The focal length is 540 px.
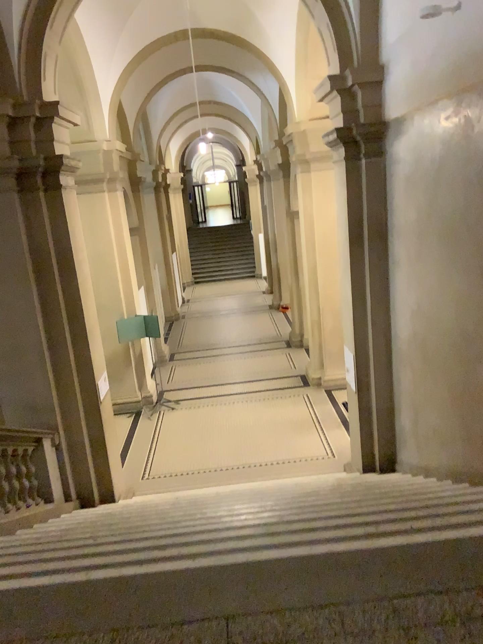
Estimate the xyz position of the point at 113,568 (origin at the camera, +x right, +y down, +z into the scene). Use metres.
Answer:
(-0.59, 1.17, 2.46)

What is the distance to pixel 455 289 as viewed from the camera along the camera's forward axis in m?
3.94

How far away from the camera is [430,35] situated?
3.81 metres

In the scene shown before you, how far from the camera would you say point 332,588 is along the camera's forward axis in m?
2.04

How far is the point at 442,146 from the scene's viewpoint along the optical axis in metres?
3.81

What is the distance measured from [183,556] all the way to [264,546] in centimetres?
39

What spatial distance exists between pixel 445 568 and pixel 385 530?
40cm

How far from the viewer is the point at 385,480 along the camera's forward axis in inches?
166

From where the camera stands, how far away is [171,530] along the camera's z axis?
10.2 ft

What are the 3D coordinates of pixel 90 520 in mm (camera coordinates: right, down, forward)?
(-1023, 1406, 3654)

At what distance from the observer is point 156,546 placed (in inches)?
111

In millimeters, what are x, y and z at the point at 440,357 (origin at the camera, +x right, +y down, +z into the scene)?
(1606, 340, 4301)

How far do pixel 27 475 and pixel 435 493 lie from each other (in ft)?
11.2

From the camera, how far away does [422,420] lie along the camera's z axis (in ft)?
15.4

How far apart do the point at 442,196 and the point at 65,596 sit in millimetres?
3456

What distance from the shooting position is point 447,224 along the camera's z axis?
12.8 feet
